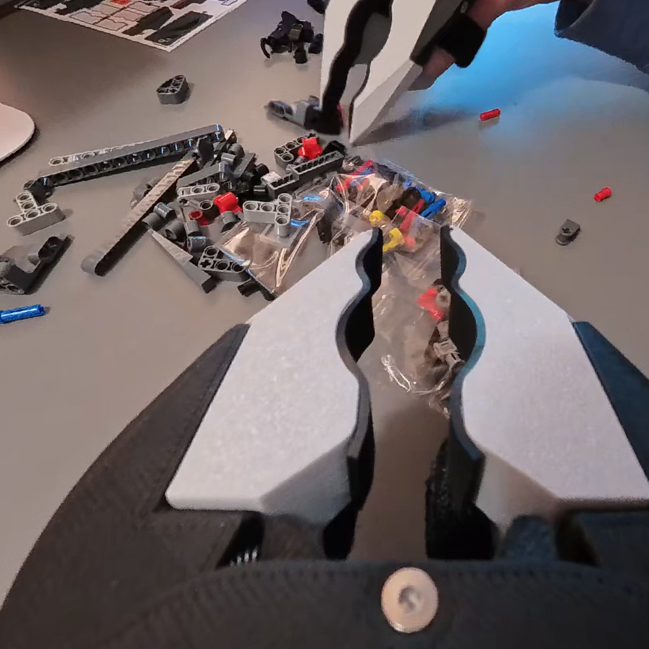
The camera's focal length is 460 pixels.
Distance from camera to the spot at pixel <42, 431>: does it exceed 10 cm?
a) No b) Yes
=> b
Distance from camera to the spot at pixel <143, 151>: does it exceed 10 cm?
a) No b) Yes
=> b
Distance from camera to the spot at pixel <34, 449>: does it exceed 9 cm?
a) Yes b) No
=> a
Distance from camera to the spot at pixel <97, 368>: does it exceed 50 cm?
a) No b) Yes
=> a
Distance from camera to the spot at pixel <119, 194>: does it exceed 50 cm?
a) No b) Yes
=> a
